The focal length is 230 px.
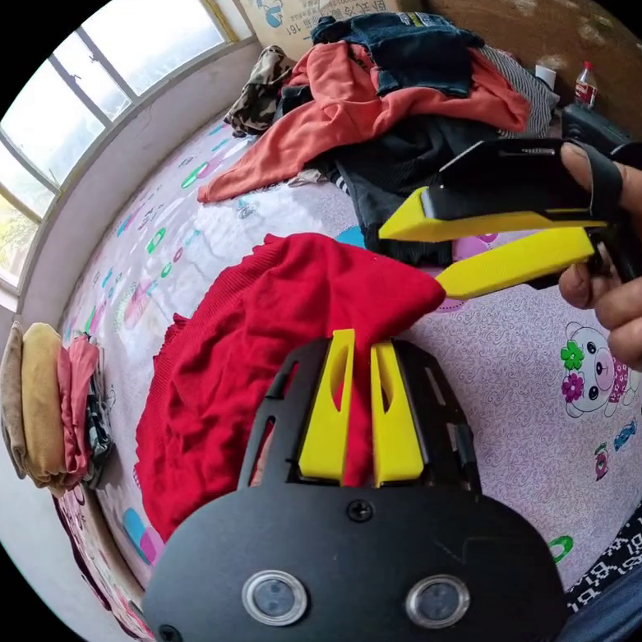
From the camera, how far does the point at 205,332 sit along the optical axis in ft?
1.034

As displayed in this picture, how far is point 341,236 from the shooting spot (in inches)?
13.21

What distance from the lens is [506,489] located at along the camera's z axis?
0.143 meters

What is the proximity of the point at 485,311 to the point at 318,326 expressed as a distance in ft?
0.630

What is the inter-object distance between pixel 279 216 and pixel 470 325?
366 mm

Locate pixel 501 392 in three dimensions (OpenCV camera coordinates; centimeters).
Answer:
(18.7, 7.3, 18.5)

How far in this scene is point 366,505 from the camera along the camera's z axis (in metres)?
0.046

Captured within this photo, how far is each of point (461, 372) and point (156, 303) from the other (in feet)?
1.989

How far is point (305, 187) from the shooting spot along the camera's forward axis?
1.383 ft

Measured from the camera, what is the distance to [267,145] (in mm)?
459

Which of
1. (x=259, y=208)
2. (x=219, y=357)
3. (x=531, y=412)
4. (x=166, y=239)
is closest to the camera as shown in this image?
(x=531, y=412)

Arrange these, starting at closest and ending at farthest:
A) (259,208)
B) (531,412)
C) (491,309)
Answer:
(531,412)
(491,309)
(259,208)

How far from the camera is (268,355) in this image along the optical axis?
9.74 inches

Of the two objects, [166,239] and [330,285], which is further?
[166,239]

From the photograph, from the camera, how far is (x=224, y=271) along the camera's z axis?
0.353 meters

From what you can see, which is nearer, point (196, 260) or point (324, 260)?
point (324, 260)

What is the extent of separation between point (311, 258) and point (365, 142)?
271 millimetres

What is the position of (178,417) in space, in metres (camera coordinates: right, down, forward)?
(-0.198, 0.126, 0.269)

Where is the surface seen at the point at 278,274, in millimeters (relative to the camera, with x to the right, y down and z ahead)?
(-54, -58, 288)

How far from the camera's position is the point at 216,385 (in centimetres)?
27.4

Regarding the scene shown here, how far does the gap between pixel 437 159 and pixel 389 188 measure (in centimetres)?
9.8

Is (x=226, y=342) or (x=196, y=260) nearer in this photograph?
(x=226, y=342)

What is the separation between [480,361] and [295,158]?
50.3 centimetres
